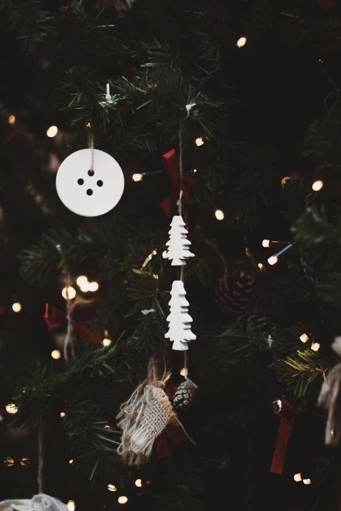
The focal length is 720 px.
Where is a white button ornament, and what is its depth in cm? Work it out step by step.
Location: (89, 183)
Opposite edges: (58, 170), (121, 196)
Apparent span = sqrt((121 - 58)^2 + (196 - 170)^2) = 68 px
Real span: about 6.4 cm
Distance = focal length * real span / apparent span = 720 * 6.4 / 68 = 67.8 cm
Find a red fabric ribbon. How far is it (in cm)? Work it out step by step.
Location: (283, 437)
Opposite edges: (276, 473), (288, 401)
Apparent span = sqrt((288 - 276)^2 + (473 - 401)^2) = 73 px
Real span: about 7.0 cm
Distance = focal length * real span / apparent span = 720 * 7.0 / 73 = 69.0 cm
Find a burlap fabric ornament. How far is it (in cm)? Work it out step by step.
Location: (146, 418)
Opposite edges: (130, 463), (153, 361)
Apparent span = sqrt((153 - 130)^2 + (463 - 361)^2) = 105 px
Real span: about 10.1 cm
Distance = focal length * real span / apparent span = 720 * 10.1 / 105 = 69.3 cm
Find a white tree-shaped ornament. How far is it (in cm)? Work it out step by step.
Location: (179, 318)
Opposite edges: (177, 280), (181, 350)
Apparent span = sqrt((181 - 177)^2 + (350 - 280)^2) = 70 px
Real span: about 6.4 cm
Distance = focal length * real span / apparent span = 720 * 6.4 / 70 = 65.8 cm
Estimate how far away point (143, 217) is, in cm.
82.5
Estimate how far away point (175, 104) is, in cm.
66.0
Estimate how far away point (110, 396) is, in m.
0.78
